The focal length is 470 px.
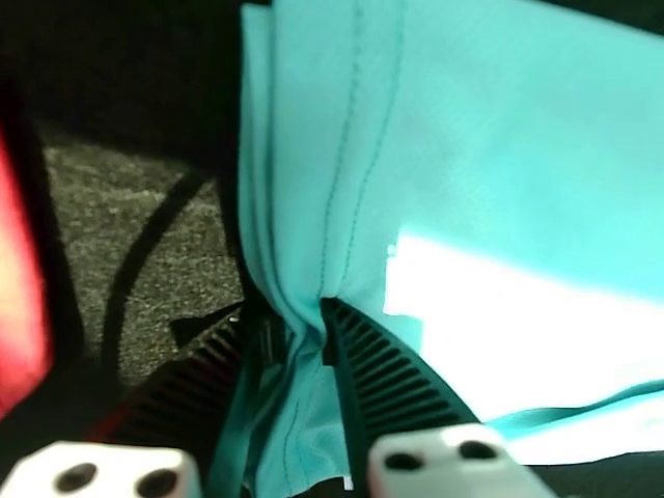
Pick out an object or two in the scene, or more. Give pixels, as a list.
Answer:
- turquoise shirt (468, 156)
- red shirt (22, 281)

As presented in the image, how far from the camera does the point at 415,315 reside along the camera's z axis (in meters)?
0.137

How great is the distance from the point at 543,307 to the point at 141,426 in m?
0.112

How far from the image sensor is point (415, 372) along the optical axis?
96 mm

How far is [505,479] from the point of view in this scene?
0.236ft

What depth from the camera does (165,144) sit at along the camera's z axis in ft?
0.378

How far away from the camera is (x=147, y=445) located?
8.1 centimetres

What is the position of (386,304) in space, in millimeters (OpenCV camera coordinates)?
(19, 18, 135)

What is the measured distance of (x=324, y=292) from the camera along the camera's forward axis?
0.424 feet

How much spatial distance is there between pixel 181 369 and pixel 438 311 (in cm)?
7.5

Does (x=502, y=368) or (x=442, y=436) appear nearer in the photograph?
(x=442, y=436)

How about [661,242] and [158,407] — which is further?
[661,242]

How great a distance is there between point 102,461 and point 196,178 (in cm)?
6.9

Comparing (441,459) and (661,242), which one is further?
(661,242)

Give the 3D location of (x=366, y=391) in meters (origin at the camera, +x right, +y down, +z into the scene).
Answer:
(0.009, 0.030, 0.093)

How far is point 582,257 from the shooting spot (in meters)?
0.131

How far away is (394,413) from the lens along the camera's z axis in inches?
3.45

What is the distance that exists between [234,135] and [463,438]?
0.081 m
